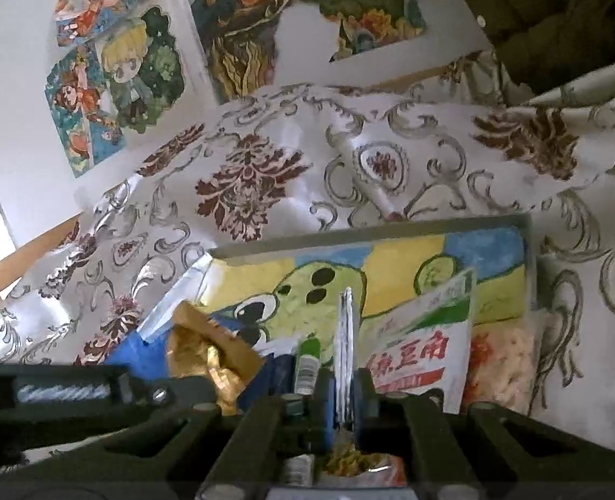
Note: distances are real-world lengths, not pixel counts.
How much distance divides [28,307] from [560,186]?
71.9cm

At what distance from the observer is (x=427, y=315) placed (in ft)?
0.759

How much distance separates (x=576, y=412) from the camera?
15.4 centimetres

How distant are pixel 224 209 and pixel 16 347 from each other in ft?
1.264

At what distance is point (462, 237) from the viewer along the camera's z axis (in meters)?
0.311

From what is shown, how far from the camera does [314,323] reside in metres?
0.326

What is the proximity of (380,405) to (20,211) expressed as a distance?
1.604 m

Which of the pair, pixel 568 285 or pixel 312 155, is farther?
pixel 312 155

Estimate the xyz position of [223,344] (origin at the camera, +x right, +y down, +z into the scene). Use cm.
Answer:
(-4.8, 5.3, 21.8)

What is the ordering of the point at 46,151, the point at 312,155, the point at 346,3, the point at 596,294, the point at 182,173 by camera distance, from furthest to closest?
the point at 46,151 → the point at 346,3 → the point at 182,173 → the point at 312,155 → the point at 596,294

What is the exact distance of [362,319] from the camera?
12.15 inches

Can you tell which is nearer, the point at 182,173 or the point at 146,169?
the point at 182,173

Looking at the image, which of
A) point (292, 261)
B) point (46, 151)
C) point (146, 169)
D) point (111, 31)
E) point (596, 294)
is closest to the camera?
point (596, 294)

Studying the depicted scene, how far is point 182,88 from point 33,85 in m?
0.614

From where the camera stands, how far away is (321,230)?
1.384 ft

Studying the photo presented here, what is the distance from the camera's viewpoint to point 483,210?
14.13 inches

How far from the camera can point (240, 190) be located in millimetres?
515

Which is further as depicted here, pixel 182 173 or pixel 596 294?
pixel 182 173

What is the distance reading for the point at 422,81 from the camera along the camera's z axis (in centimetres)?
75.0

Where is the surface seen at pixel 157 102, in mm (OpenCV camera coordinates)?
(-412, -403, 988)

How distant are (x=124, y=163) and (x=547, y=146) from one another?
1.068 m

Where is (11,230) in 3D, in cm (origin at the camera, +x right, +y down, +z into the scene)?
(-119.1, -10.4, 128.1)

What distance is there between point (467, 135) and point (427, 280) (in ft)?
0.726
